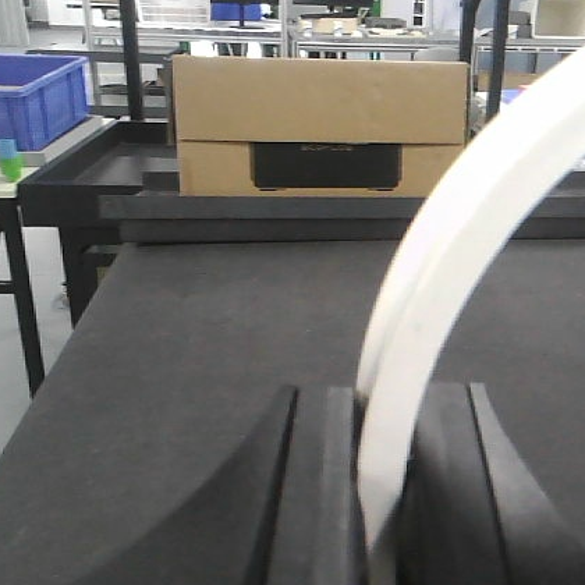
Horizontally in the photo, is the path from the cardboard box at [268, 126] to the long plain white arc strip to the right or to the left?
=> right
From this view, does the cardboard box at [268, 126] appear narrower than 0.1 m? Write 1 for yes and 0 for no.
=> 0
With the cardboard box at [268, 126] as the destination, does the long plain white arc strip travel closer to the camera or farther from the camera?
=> farther
